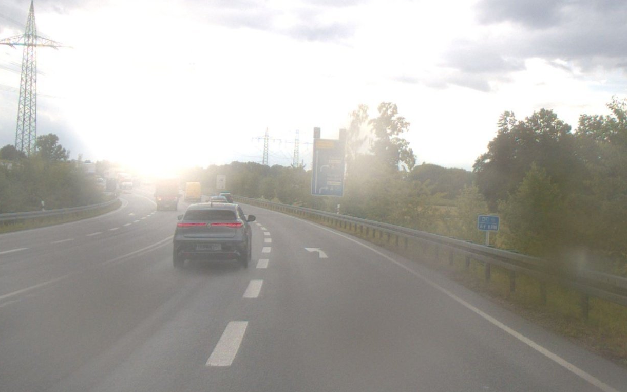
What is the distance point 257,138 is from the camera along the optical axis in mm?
70231

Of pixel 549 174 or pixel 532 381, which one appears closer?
pixel 532 381

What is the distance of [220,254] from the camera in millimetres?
18298

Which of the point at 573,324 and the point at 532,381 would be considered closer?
the point at 532,381

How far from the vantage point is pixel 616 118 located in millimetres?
26376

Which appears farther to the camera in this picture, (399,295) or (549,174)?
(549,174)

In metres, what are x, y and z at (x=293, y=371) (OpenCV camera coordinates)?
(-0.19, 1.58, 7.81)

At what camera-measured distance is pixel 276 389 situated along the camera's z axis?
275 inches

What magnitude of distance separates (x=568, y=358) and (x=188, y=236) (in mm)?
11411

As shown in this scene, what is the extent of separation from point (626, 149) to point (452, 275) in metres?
9.16

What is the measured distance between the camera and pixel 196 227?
18408 mm

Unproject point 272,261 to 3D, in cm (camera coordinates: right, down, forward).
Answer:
(-111, 168, 2244)

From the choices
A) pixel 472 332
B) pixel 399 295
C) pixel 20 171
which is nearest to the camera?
pixel 472 332

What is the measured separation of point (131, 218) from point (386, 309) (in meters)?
7.75

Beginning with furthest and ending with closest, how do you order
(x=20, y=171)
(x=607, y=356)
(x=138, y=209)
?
(x=20, y=171)
(x=138, y=209)
(x=607, y=356)

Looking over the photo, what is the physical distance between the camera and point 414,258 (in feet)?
77.1

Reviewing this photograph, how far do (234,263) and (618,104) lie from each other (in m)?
14.3

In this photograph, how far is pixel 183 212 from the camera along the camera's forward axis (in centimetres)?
1827

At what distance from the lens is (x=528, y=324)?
35.4ft

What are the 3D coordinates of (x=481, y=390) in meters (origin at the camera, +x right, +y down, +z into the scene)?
(1.41, 1.55, 6.92)

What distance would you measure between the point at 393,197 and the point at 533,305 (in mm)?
43878

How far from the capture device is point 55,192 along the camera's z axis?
6763cm

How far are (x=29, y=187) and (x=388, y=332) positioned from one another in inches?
2478
